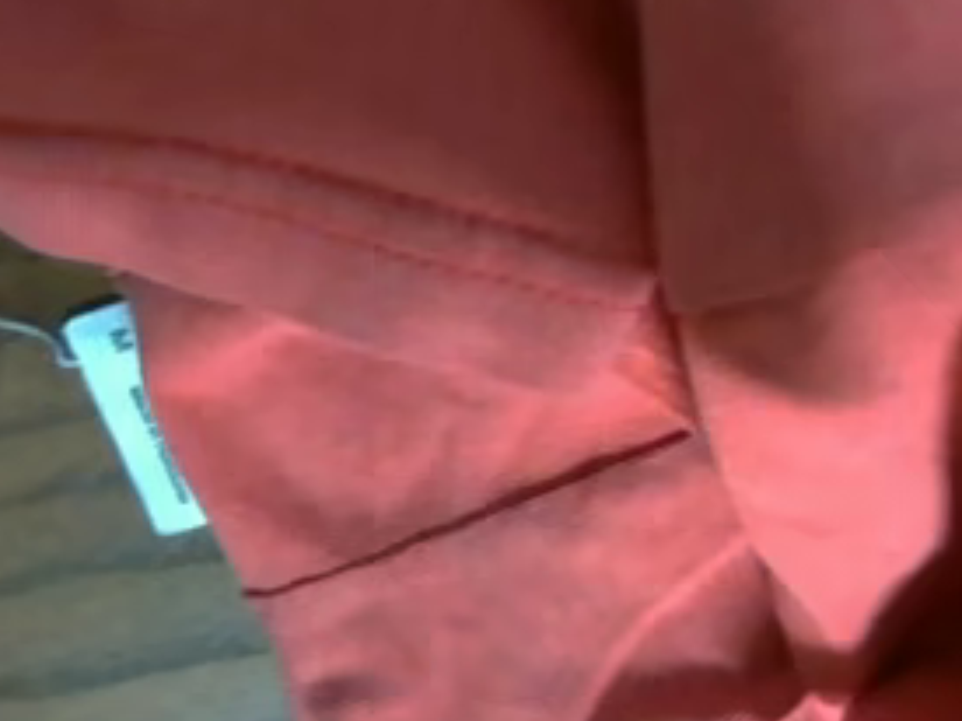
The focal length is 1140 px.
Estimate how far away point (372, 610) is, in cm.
14.8
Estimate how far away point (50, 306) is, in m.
0.146
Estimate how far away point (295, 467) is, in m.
0.142
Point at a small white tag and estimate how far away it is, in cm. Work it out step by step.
Location: (103, 337)
Edge pixels: (90, 309), (172, 532)
Size in pixels = √((172 - 90)² + (532 - 309)²) = 238 px
Real size ≈ 3.2 cm
Distance from the camera = focal length · real size / size in pixels = 1140 · 3.2 / 238 = 15.3 cm
